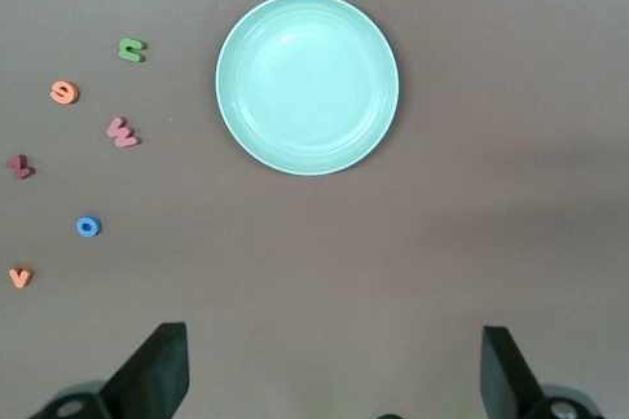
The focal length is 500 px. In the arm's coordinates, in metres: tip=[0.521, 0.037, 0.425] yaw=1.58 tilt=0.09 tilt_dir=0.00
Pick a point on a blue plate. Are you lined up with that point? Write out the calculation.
Blue plate: at (307, 70)
Going straight down, the gripper lands at: (359, 132)
Gap right in the picture ≈ -0.056 m
Gap up in the picture ≈ 0.071 m
Picture right, in the arm's axes = (cos(yaw), sin(yaw)) = (cos(1.58), sin(1.58)) = (-0.009, 1.000)
Picture up, in the arm's axes = (-sin(yaw), cos(yaw)) = (-1.000, -0.009)
Move = gap right × picture right + gap up × picture up = -0.056 × (-0.009, 1.000) + 0.071 × (-1.000, -0.009) = (-0.070, -0.057) m
Target = tip + move = (0.521, 0.037) + (-0.070, -0.057) = (0.451, -0.020) m
Distance to move = √((-0.070)² + (-0.057)²) = 0.090 m
Lined up (within 0.02 m)? 0.090 ≥ 0.02, so no
